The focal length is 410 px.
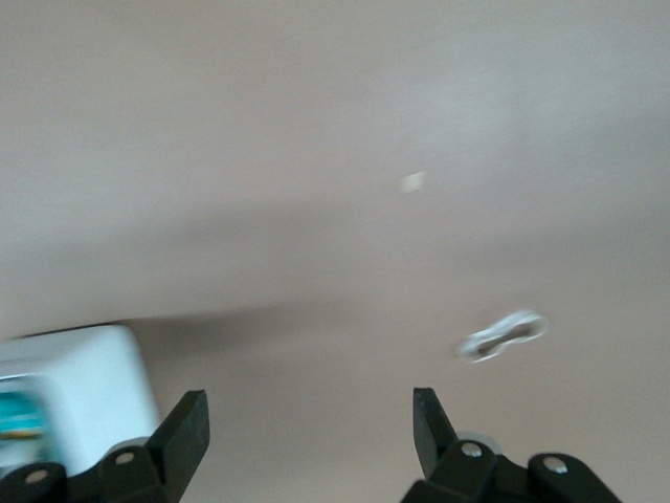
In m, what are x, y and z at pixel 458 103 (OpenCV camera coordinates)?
(0.105, -0.131, 0.353)

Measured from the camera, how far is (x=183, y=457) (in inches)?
5.01

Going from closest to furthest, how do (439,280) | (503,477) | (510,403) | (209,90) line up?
1. (503,477)
2. (209,90)
3. (439,280)
4. (510,403)

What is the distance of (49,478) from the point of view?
9.8cm

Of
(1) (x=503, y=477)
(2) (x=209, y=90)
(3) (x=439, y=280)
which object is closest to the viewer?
(1) (x=503, y=477)

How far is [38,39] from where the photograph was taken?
34.7 centimetres

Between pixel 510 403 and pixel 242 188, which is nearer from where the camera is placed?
pixel 242 188

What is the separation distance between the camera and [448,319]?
393 mm

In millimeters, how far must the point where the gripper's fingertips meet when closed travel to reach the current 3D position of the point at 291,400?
266

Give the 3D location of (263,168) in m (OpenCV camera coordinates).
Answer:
(-0.067, -0.077, 0.366)

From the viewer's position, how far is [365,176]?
36.7 centimetres

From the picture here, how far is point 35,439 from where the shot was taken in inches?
11.44

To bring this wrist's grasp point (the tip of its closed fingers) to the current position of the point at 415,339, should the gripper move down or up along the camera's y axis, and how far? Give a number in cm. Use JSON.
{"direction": "down", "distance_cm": 2.4}

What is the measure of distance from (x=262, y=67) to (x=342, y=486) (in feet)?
1.396

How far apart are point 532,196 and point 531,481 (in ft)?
1.041

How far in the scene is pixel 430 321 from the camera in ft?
1.290

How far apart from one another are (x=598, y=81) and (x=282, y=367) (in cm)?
38.8

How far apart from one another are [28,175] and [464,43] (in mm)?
407

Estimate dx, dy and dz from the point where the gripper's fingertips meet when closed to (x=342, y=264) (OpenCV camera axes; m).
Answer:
(0.016, -0.049, 0.219)

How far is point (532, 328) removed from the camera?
1.290 feet

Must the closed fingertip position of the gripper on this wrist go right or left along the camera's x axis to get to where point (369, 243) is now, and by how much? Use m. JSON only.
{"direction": "right", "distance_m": 0.040}

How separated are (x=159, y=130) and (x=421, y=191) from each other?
0.792 ft

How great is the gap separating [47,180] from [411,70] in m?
0.344

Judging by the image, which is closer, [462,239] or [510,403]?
[462,239]

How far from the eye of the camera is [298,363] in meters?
0.403

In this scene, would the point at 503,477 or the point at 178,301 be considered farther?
the point at 178,301

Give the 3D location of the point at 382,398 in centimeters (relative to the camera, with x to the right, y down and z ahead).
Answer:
(4.6, 14.8, 41.1)
